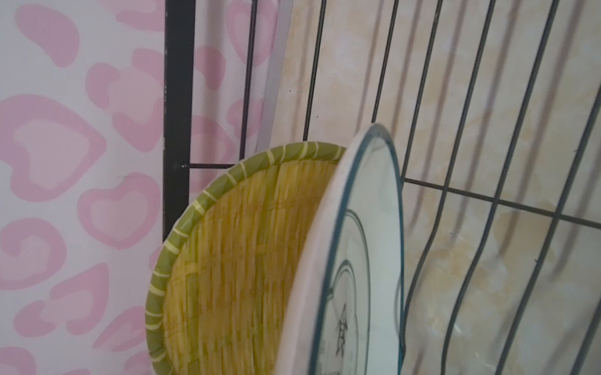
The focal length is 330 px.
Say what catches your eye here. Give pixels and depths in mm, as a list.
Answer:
- yellow-green weave plate (237, 277): 186 mm

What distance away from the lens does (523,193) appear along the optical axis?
7.73 inches

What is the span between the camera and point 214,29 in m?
0.296

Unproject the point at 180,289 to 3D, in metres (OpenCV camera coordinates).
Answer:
(-0.063, 0.050, 0.162)

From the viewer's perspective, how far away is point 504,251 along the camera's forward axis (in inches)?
8.00

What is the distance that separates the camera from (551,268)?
0.189 meters

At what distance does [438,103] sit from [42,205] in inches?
11.68

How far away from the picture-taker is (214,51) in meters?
0.300

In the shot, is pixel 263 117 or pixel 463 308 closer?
pixel 463 308

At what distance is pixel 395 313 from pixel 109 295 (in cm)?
26.7

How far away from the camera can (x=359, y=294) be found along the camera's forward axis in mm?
170

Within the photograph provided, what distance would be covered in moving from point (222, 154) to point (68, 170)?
141mm

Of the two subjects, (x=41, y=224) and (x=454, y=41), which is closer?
(x=454, y=41)

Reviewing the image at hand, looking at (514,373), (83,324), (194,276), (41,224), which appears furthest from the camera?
(83,324)

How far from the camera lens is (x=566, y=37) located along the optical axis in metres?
0.183

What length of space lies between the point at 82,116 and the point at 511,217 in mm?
300

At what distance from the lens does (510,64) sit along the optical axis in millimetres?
198

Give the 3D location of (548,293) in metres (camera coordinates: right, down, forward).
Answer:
(0.137, 0.056, 0.190)
